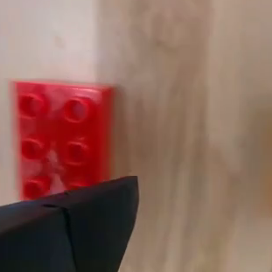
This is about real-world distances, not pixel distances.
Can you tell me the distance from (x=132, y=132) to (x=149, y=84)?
22 millimetres

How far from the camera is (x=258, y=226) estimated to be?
0.126 m

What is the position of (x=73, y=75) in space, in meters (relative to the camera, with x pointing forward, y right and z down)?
(0.123, -0.024, -0.024)

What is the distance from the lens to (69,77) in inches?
4.84

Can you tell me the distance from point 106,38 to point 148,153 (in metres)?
0.050

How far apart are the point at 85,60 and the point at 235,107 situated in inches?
2.54

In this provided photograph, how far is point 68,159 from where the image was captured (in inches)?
4.36

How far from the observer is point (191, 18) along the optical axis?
11.0 cm

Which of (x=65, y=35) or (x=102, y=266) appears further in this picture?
(x=65, y=35)

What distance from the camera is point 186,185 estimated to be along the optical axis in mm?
126

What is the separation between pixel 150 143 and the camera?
124mm

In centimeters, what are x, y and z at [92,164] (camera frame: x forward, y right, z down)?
(11.1, -1.6, 1.1)

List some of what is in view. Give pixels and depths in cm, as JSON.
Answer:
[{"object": "red block", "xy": [60, 137], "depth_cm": 11.0}]

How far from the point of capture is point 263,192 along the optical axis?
0.122 m

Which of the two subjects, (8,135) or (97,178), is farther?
(8,135)

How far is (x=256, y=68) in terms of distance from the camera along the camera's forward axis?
0.110 meters
